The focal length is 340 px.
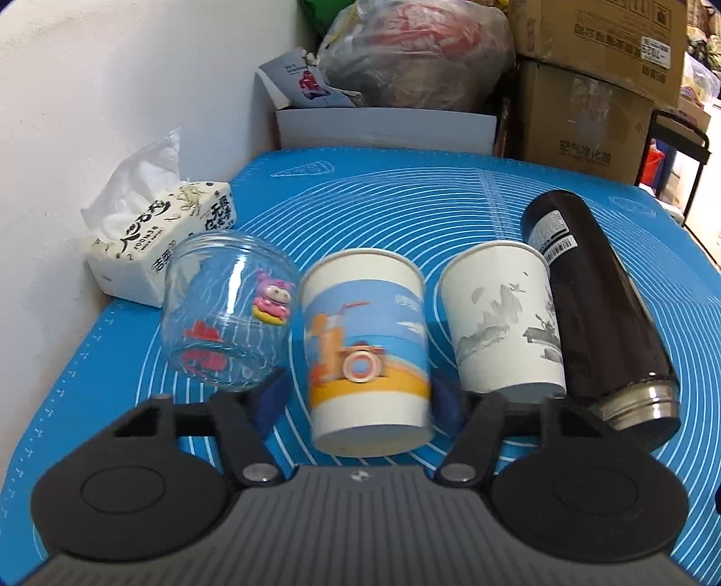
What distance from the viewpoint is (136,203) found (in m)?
0.23

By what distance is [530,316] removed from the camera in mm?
140

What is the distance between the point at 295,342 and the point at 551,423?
0.16 meters

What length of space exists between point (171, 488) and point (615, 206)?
510 mm

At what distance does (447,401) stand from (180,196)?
26.7 cm

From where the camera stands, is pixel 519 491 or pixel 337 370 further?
pixel 337 370

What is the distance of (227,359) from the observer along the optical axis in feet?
0.48

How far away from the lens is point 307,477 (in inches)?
2.31

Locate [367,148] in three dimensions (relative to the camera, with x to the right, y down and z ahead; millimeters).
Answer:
(9, -227, 495)

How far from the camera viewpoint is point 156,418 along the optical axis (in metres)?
0.08

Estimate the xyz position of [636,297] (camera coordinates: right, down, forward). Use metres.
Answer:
(0.154, 0.002, 0.141)

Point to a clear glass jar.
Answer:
[225, 315]

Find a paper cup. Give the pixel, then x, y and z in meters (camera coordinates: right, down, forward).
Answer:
(367, 351), at (0.002, 0.023, 0.130)

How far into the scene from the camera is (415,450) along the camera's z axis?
5.86 inches

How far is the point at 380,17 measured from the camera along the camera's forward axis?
17.21 inches

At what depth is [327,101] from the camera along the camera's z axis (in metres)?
0.46

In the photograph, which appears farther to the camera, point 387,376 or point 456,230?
point 456,230

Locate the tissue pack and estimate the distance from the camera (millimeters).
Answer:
(166, 239), 226 millimeters

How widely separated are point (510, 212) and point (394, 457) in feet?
0.92

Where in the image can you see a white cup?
(502,324)

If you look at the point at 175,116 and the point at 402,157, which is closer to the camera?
the point at 175,116

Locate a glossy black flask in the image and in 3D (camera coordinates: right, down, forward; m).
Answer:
[599, 306], at (0.121, 0.007, 0.141)

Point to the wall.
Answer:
(112,67)
